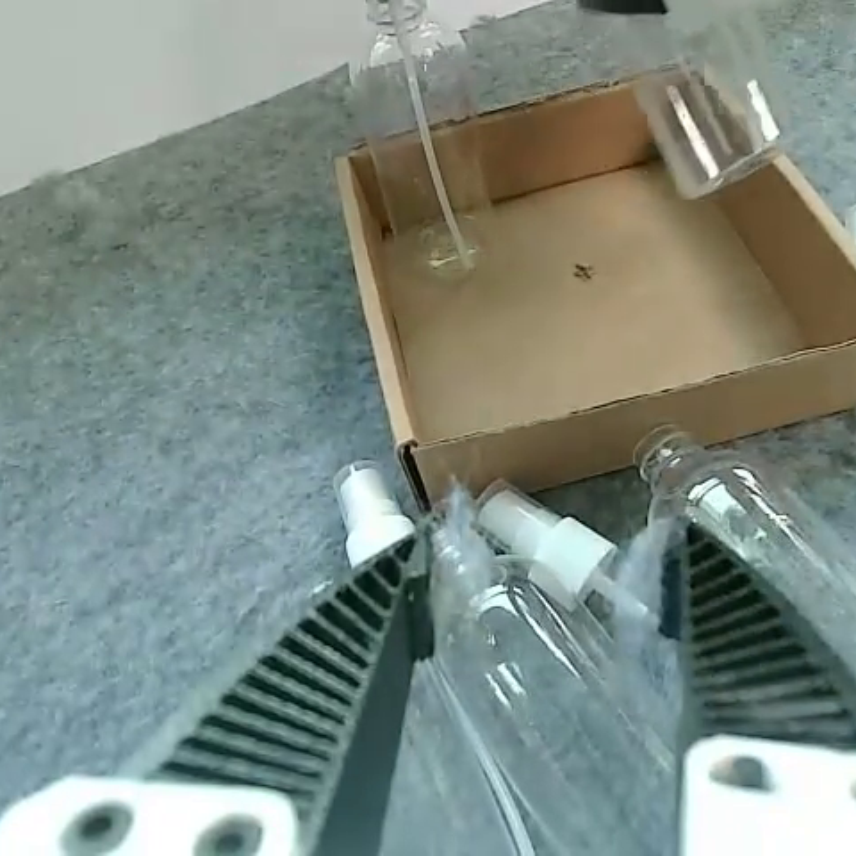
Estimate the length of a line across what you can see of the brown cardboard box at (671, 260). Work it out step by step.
Real size ≈ 15.5 cm
Opposite edges: (371, 338), (836, 218)
Apparent size = √((836 − 371)² + (338 − 218)²) = 480 px
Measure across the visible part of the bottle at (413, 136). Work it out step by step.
Real size ≈ 4.1 cm
Opposite edges: (368, 143), (477, 128)
Apparent size = √((477 − 368)² + (143 − 128)²) = 110 px
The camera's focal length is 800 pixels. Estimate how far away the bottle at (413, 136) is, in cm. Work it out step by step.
Distance = focal length × real size ÷ apparent size = 800 × 4.1 ÷ 110 = 29.8 cm
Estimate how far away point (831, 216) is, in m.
0.263
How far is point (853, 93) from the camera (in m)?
0.363
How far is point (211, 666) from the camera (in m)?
0.243
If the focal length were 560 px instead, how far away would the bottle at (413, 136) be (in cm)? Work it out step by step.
Distance = focal length × real size ÷ apparent size = 560 × 4.1 ÷ 110 = 20.9 cm
